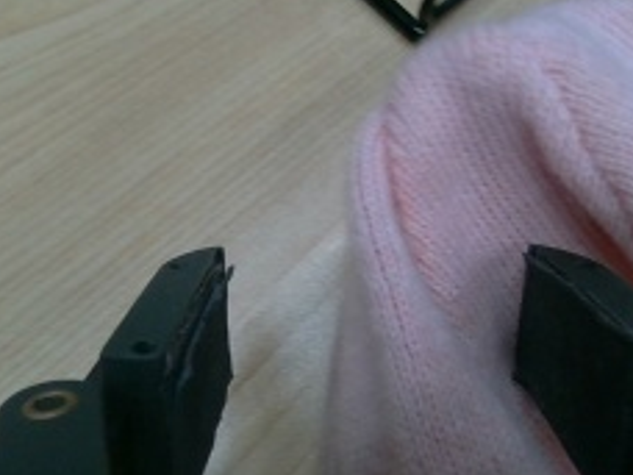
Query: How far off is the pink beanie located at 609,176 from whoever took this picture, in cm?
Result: ~9.9 cm
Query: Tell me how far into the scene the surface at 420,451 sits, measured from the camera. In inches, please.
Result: ~3.5 in
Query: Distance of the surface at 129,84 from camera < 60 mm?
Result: No
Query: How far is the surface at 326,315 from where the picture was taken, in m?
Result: ~0.134 m
